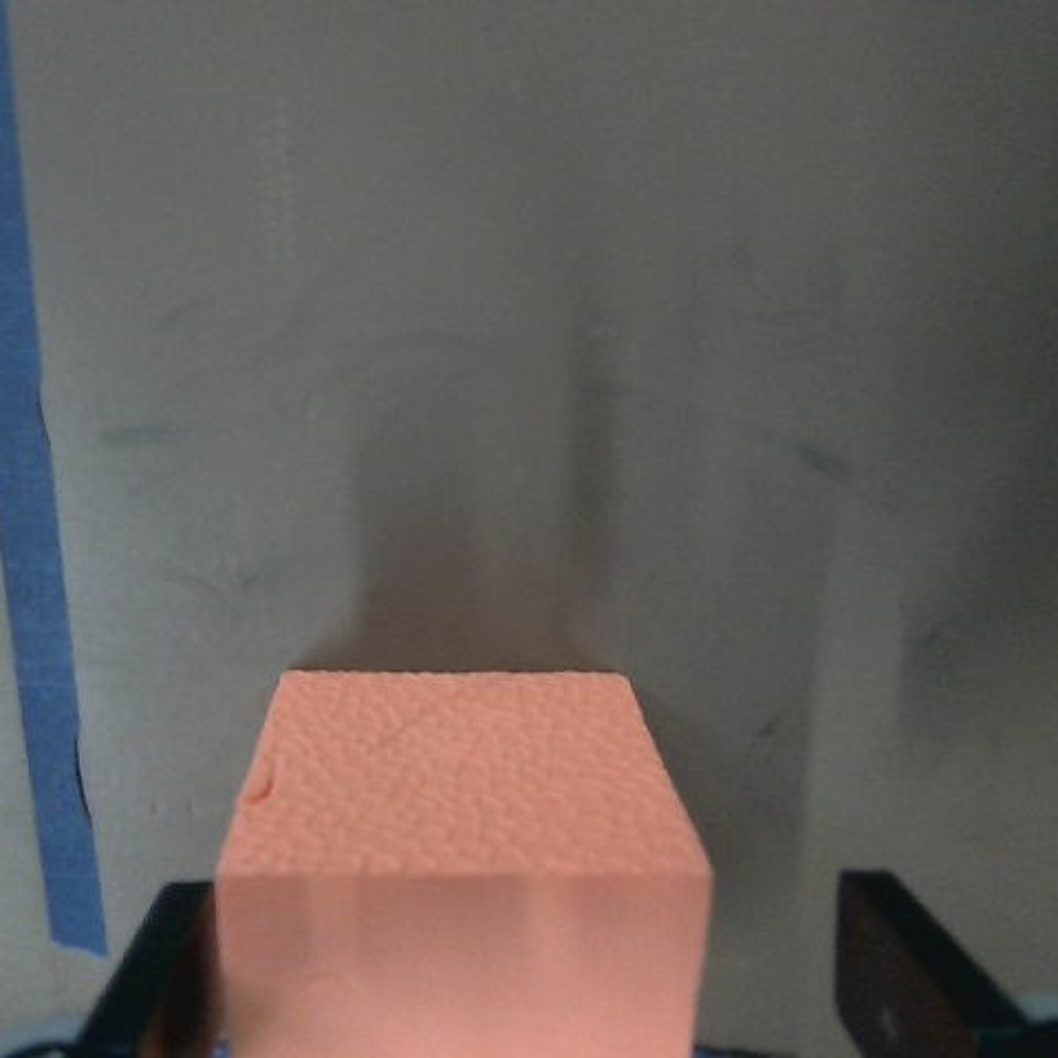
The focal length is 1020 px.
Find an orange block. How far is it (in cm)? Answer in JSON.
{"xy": [463, 871], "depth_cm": 11.8}
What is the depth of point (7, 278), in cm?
15.8
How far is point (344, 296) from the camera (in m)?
0.159
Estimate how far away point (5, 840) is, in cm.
18.3
